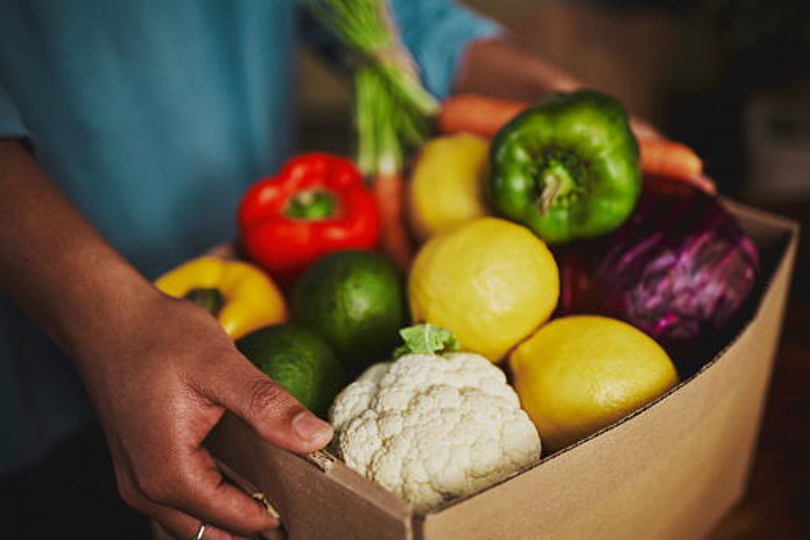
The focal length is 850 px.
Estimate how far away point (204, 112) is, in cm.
63.7
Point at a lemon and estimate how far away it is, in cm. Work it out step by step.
Position in the image: (588, 376)
Endpoints: (517, 392), (669, 357)
Size in the image = √((669 - 517)² + (392 - 357)²) = 156 px
Actual size ≈ 7.2 cm
Distance = focal length · actual size / size in the image = 850 · 7.2 / 156 = 39.2 cm
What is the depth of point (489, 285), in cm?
41.7
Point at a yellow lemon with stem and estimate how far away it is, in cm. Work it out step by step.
Position in the image: (484, 284)
Endpoints: (408, 281), (559, 287)
Size in the image = √((559 - 408)² + (287 - 281)²) = 151 px
Actual size ≈ 7.5 cm
Distance = focal length · actual size / size in the image = 850 · 7.5 / 151 = 42.2 cm
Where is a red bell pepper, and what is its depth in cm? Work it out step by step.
Position in the image: (306, 214)
Endpoints: (242, 242), (366, 188)
Size in the image = √((366 - 242)² + (242 - 188)²) = 135 px
Actual size ≈ 8.9 cm
Distance = focal length · actual size / size in the image = 850 · 8.9 / 135 = 56.0 cm
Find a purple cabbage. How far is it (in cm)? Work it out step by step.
Position in the image: (665, 271)
Endpoints: (560, 276), (758, 268)
Size in the image = √((758 - 560)² + (276 - 268)²) = 198 px
Actual size ≈ 10.4 cm
Distance = focal length · actual size / size in the image = 850 · 10.4 / 198 = 44.6 cm
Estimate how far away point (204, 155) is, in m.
0.64
